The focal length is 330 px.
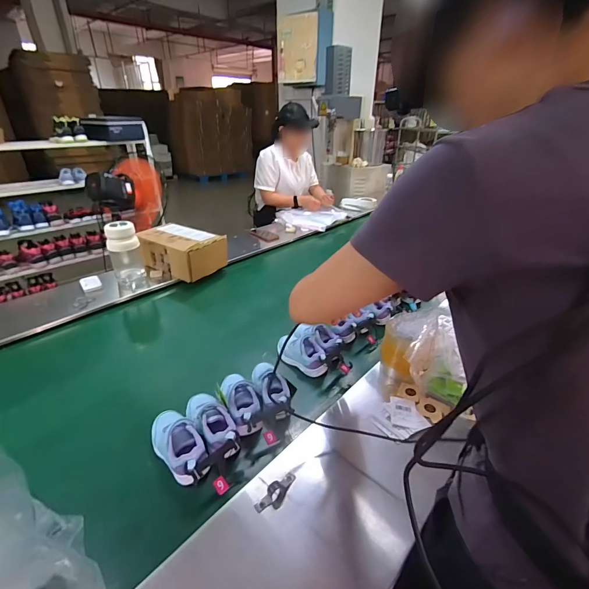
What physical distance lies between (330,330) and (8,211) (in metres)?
1.91

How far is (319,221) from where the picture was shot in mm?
1622

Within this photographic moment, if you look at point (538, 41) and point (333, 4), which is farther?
point (333, 4)

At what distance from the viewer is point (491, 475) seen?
1.213ft

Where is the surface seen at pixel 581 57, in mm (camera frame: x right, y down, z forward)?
(248, -205, 281)

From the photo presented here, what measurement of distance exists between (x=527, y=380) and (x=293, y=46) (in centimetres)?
262.4

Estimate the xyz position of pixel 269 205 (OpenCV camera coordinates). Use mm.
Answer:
(-143, -517, 1882)

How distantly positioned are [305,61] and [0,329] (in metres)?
2.39

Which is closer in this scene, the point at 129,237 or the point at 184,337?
the point at 184,337

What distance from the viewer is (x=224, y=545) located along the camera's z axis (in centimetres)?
46.5

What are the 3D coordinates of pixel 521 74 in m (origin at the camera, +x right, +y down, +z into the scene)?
(0.213, -0.206, 0.305)

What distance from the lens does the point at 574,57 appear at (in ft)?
0.93

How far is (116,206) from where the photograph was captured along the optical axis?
153.0 cm

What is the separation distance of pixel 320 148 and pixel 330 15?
0.79 meters

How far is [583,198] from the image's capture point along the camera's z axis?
0.24 meters

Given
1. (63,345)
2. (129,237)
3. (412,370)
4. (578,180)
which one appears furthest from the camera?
(129,237)

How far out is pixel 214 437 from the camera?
1.905 ft

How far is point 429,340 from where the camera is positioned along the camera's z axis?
0.69 meters

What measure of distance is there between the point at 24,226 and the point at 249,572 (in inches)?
82.89

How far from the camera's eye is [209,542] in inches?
18.33

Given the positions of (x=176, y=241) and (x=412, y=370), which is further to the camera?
(x=176, y=241)

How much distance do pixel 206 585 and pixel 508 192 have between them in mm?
589

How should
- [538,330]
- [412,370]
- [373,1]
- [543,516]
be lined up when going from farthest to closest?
1. [373,1]
2. [412,370]
3. [543,516]
4. [538,330]
